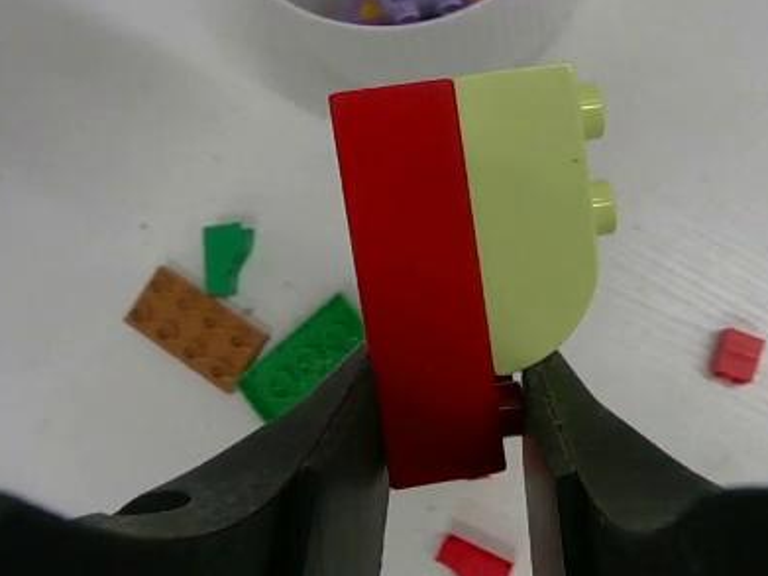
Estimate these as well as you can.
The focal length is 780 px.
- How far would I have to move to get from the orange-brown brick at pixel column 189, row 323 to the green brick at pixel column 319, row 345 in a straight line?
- 0.063 m.
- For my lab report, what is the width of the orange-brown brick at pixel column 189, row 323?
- 0.031 m.
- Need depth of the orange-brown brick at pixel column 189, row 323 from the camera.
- 0.358 m.
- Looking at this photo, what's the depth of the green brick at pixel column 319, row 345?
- 0.350 m.
